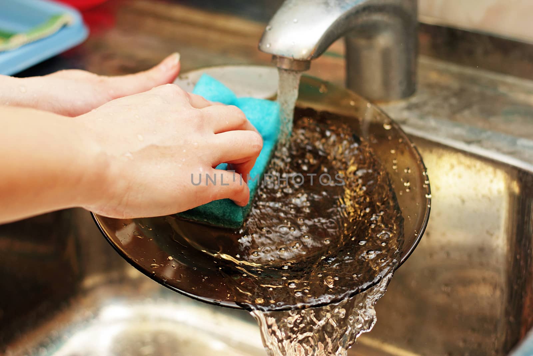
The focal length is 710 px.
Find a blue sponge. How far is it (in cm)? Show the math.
Position in the image: (269, 136)
Edge pixels: (226, 227), (246, 97)
Span in pixels = sqrt((246 - 226)^2 + (227 - 97)^2) = 132 px
Real span: about 8.5 cm
Distance = focal length * real span / span in pixels = 710 * 8.5 / 132 = 45.7 cm
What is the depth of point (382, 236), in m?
0.406
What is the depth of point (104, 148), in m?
0.354
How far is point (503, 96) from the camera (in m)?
0.587
